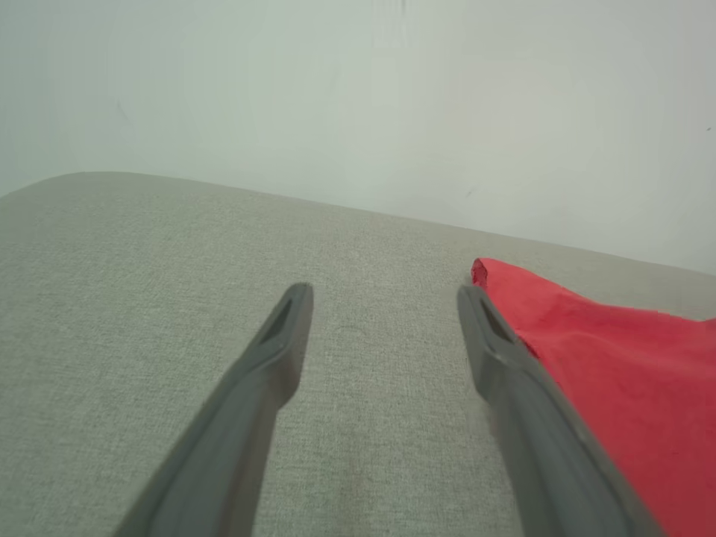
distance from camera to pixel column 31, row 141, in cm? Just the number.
57.4

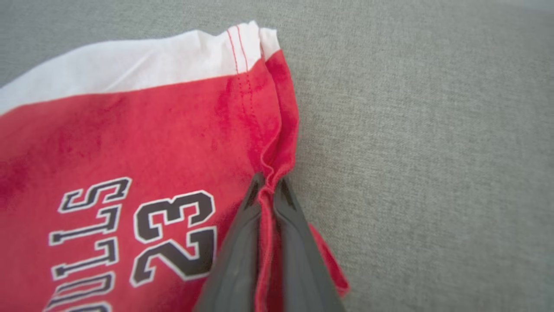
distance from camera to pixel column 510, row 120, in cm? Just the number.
9.6

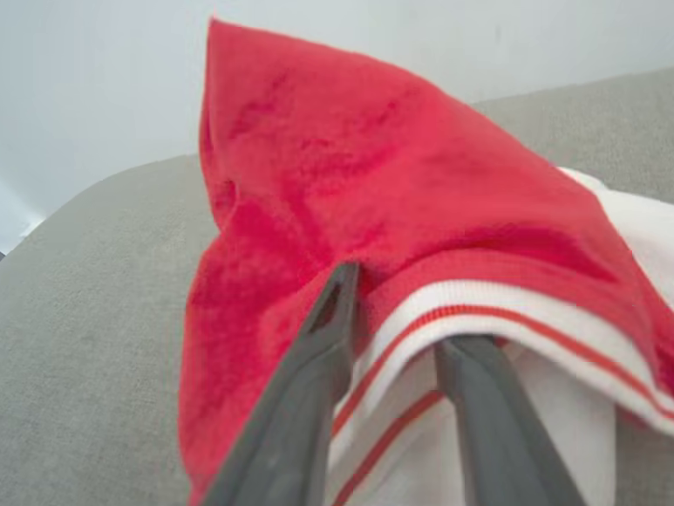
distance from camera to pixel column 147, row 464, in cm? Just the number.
20.5

